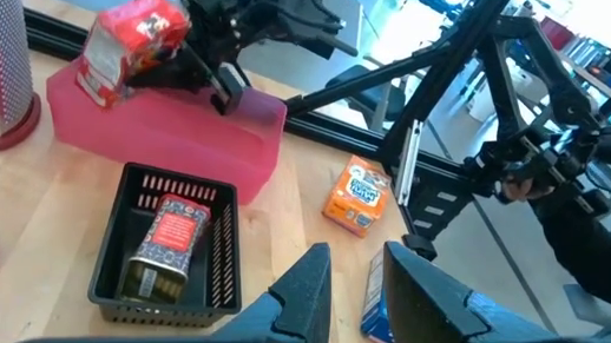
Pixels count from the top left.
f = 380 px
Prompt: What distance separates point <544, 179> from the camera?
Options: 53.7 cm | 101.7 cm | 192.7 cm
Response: 53.7 cm

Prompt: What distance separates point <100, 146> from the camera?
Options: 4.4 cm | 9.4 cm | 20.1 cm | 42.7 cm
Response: 42.7 cm

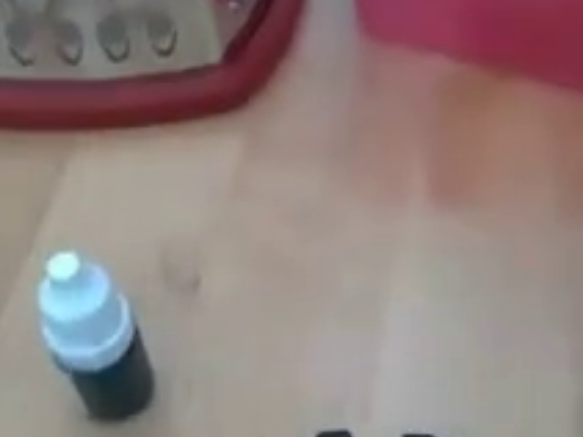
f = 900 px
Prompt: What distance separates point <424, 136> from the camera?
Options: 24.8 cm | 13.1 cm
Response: 24.8 cm

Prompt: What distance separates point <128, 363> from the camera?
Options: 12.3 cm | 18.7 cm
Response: 18.7 cm

